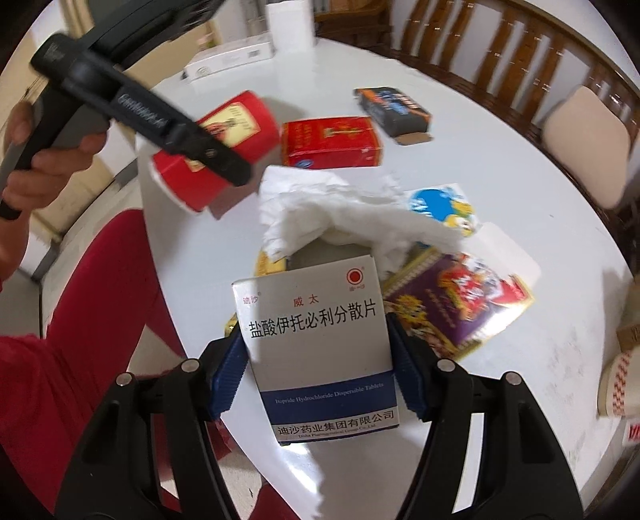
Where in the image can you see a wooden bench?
(500,52)

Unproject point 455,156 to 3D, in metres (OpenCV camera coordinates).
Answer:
(0.142, -0.105, 0.215)

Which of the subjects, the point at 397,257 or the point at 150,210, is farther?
the point at 150,210

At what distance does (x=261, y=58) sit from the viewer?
372 millimetres

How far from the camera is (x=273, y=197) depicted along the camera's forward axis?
144mm

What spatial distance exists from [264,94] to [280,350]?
349 millimetres

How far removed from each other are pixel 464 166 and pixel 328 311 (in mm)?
215

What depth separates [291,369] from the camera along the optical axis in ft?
0.302

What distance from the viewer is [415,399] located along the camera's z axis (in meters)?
0.068

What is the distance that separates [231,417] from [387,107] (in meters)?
0.305

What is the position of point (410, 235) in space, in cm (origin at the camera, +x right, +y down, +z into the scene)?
(4.4, -1.1, 11.5)

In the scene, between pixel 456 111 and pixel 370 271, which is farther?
pixel 456 111

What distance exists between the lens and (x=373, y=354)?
9.2 centimetres

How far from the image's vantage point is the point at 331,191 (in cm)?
13.4

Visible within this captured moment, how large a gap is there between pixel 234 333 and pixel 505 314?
0.128 meters

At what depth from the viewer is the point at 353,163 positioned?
20.7cm

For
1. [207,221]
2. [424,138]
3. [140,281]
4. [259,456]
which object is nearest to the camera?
[259,456]

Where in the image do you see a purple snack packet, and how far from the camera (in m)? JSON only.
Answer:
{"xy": [456, 304], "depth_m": 0.108}

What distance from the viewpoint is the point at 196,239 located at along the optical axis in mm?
192
